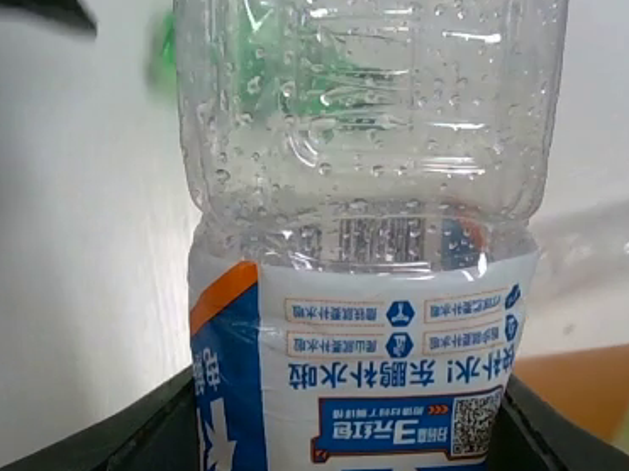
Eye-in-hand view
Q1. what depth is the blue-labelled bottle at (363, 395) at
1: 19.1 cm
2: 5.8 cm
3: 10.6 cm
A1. 3: 10.6 cm

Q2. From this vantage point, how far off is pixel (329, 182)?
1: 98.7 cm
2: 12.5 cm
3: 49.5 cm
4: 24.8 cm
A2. 2: 12.5 cm

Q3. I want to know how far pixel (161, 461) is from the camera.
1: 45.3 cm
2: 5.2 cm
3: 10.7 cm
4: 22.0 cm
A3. 3: 10.7 cm

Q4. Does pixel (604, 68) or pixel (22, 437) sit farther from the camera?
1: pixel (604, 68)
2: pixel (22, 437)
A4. 1: pixel (604, 68)

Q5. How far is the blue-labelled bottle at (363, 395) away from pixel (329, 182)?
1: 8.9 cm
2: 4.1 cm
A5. 2: 4.1 cm

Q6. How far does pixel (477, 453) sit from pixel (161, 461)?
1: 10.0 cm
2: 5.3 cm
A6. 2: 5.3 cm

